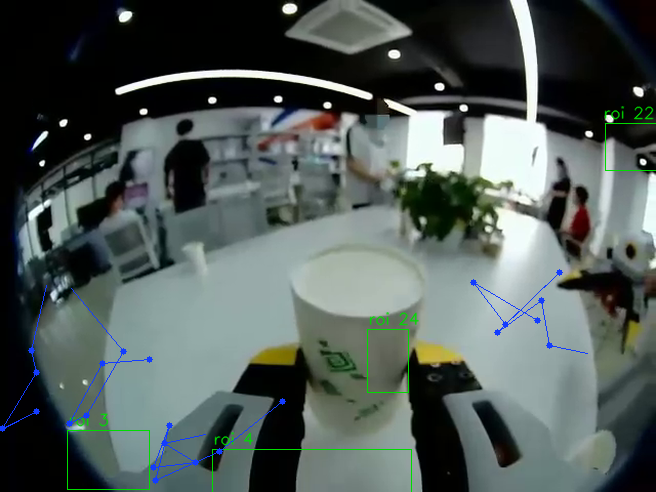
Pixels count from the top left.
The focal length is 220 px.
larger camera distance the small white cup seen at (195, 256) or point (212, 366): small white cup seen at (195, 256)
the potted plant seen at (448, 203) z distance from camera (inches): 24
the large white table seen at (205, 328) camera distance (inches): 14
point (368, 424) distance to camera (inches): 4
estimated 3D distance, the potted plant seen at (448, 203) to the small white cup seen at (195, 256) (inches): 32
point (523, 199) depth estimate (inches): 95
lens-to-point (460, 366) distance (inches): 3
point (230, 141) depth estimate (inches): 146
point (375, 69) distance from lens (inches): 117
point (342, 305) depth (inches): 3
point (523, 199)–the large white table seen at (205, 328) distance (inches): 142
